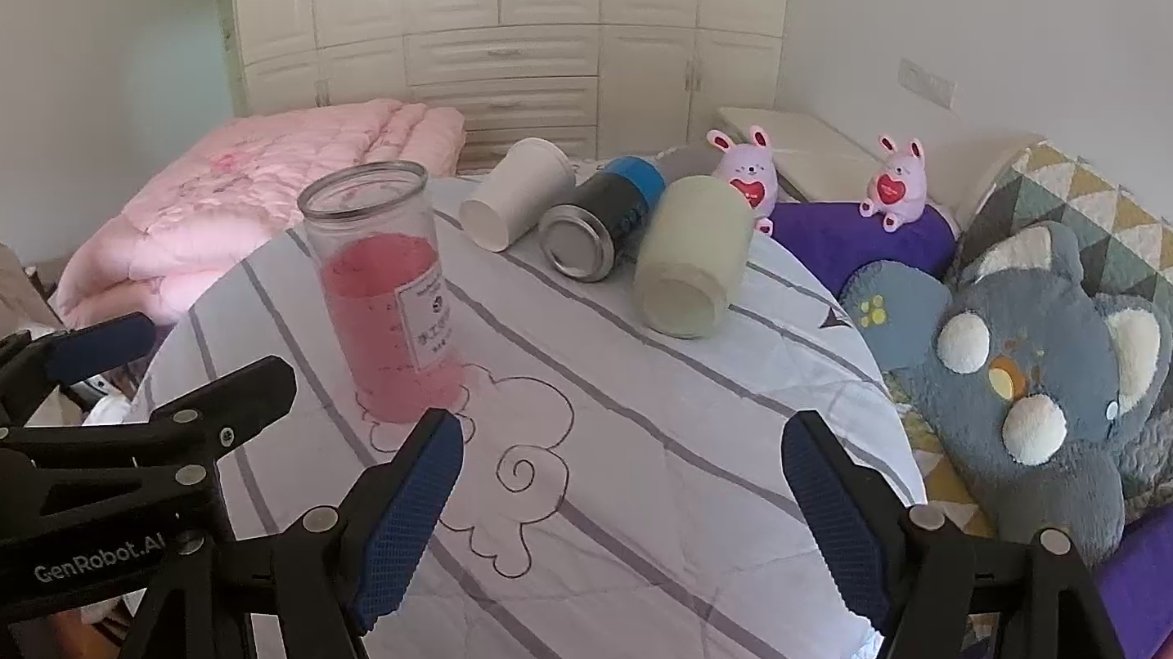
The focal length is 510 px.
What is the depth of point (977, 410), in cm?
55.8
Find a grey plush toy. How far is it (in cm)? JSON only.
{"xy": [1031, 377], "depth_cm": 49.5}
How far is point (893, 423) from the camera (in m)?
0.27
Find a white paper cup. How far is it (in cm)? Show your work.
Position in the image: (536, 174)
Edge pixels: (472, 239), (561, 150)
Apparent size = sqrt((561 - 472)^2 + (239 - 150)^2) = 126 px
Actual size: about 11.0 cm
Depth = focal length * actual size / apparent size = 510 * 11.0 / 126 = 44.5 cm
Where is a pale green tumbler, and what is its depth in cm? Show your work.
Position in the image: (699, 237)
Edge pixels: (645, 236), (742, 277)
Apparent size = sqrt((742 - 645)^2 + (277 - 236)^2) = 105 px
Actual size: about 6.9 cm
Depth = focal length * actual size / apparent size = 510 * 6.9 / 105 = 33.5 cm
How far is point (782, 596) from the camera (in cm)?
18.3
